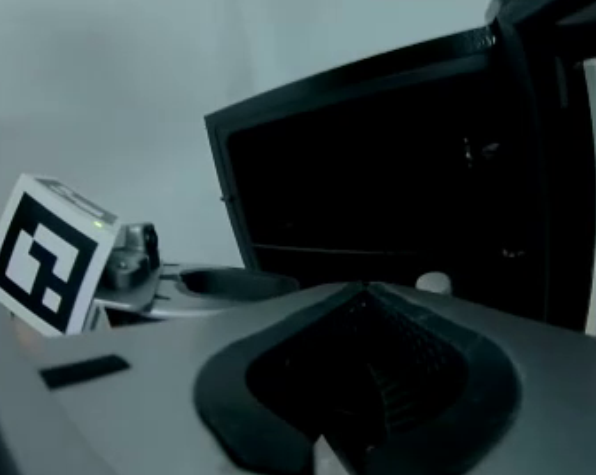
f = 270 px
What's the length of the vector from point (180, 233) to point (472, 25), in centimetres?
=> 79 centimetres
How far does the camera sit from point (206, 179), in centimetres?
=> 71 centimetres
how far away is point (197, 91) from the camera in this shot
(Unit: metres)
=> 0.66 metres
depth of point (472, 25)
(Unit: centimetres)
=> 31 centimetres
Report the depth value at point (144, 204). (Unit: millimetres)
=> 609 millimetres
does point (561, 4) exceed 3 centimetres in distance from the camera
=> yes
